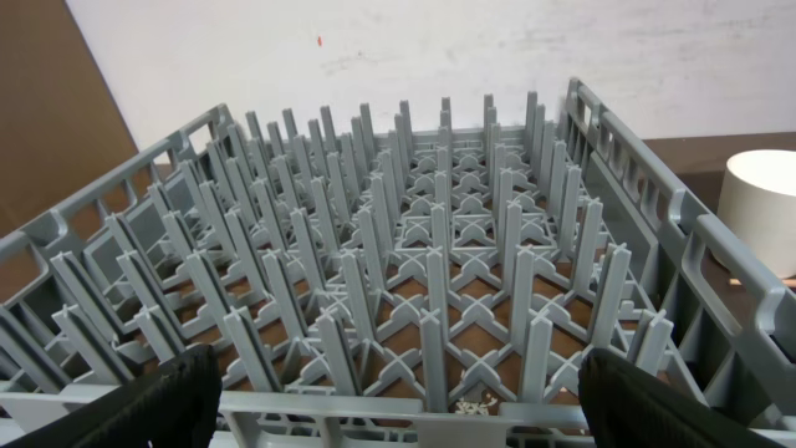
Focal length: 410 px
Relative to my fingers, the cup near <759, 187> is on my right.
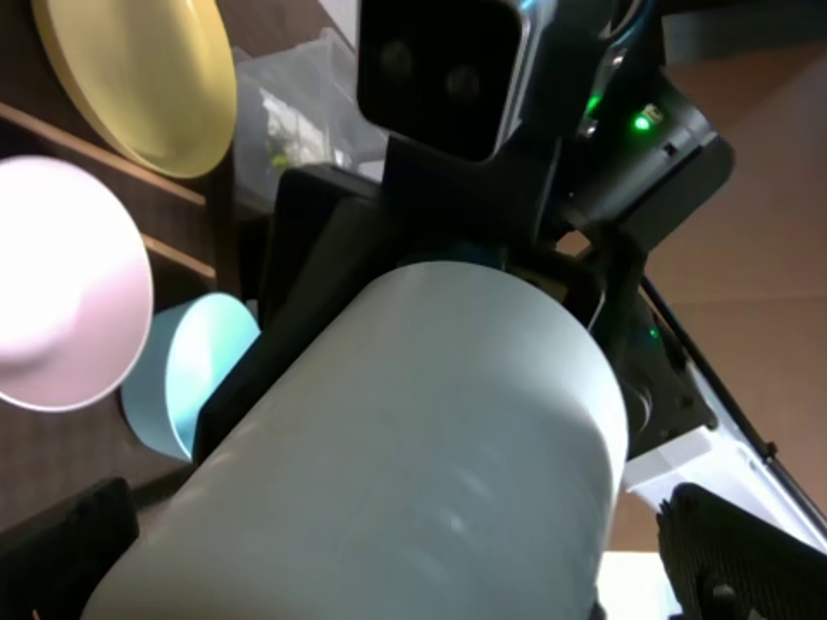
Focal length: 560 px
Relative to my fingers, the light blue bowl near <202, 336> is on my left.
